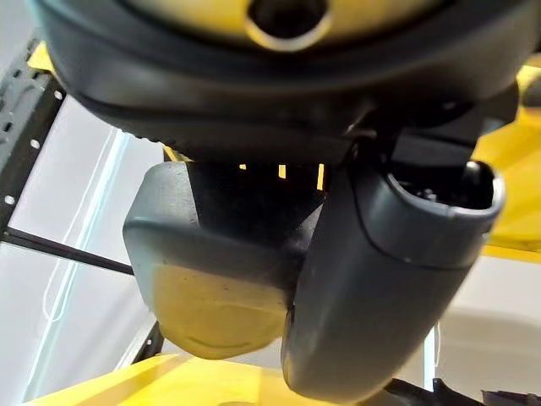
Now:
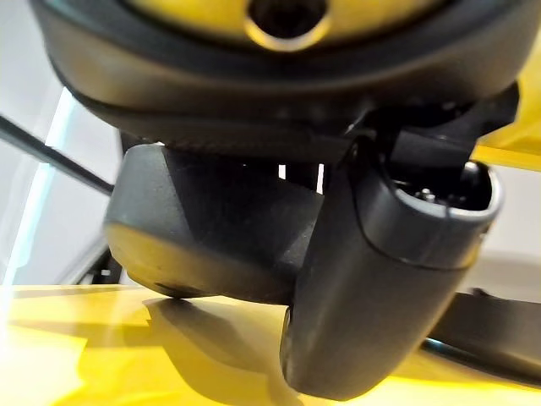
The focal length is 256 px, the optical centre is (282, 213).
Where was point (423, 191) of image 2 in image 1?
on the gripper
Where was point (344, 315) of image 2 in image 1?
on the gripper
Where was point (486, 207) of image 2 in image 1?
on the gripper
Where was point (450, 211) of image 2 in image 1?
on the gripper
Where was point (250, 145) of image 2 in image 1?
on the gripper
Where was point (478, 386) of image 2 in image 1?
out of view
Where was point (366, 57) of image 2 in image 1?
on the gripper
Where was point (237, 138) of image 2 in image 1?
on the gripper
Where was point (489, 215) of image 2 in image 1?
on the gripper
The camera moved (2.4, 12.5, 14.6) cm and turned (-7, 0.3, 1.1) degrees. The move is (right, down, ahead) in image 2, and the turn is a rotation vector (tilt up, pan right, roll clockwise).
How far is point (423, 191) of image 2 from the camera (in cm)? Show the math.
Same point in image 1: it moves with the camera, so can't triangulate
Estimated depth ≈ 5.9 cm
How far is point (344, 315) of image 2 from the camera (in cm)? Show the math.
Same point in image 1: it moves with the camera, so can't triangulate
Estimated depth ≈ 7.2 cm
